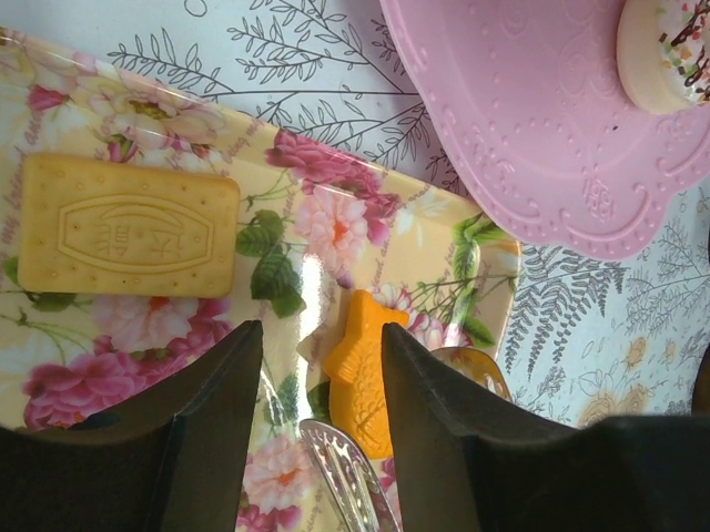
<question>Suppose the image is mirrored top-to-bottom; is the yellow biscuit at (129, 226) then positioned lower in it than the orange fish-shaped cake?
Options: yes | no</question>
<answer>yes</answer>
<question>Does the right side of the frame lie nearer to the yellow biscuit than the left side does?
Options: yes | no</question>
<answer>no</answer>
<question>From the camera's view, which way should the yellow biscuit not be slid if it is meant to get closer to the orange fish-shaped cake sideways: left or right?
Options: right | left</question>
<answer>left</answer>
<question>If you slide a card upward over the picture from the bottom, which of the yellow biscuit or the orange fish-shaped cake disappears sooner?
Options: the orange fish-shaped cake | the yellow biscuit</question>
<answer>the orange fish-shaped cake</answer>
